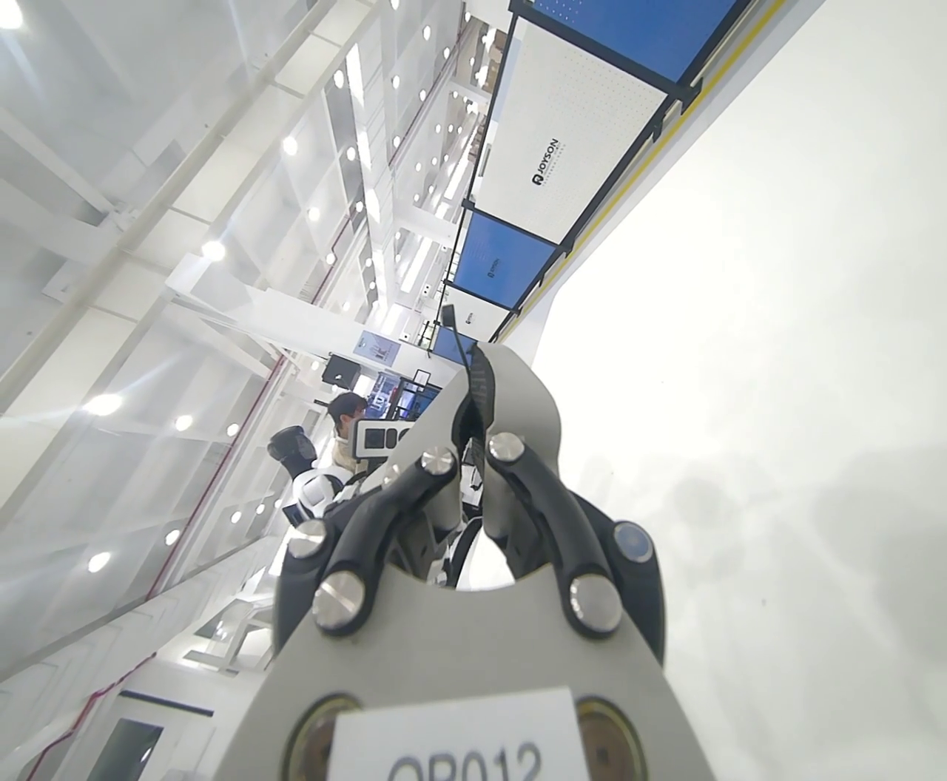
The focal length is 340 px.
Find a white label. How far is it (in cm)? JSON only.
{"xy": [511, 736], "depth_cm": 4.5}
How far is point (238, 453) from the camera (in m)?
5.46
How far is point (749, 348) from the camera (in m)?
0.21
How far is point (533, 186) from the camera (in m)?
2.66
